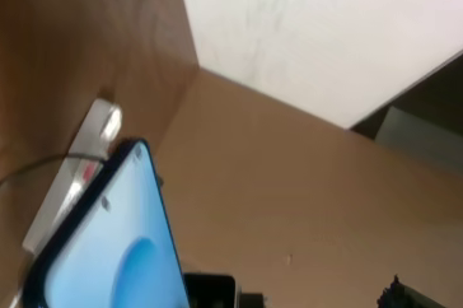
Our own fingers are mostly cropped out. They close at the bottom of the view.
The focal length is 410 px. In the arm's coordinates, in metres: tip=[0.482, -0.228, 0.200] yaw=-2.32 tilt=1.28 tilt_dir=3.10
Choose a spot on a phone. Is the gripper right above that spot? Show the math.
Phone: at (106, 302)
Spot straight below the gripper: (59, 244)
Offset right in the picture ≈ -0.009 m, ignoring height (the point only appears right of the landing spot because of the viewpoint)
Offset up in the picture ≈ -0.027 m
Picture right, in the arm's axes = (cos(yaw), sin(yaw)) = (cos(-2.32), sin(-2.32)) = (-0.681, -0.732)
Picture up, in the arm's axes = (-sin(yaw), cos(yaw)) = (0.732, -0.681)
Move = offset right * picture right + offset up * picture up = -0.009 * (-0.681, -0.732) + (-0.027) * (0.732, -0.681) = (-0.014, 0.025) m
New position = tip + move = (0.482, -0.228) + (-0.014, 0.025) = (0.468, -0.203) m
Distance to move = sqrt((-0.014)^2 + 0.025^2) = 0.029 m
Lined up (within 0.02 m)? 0.029 >= 0.02, so no
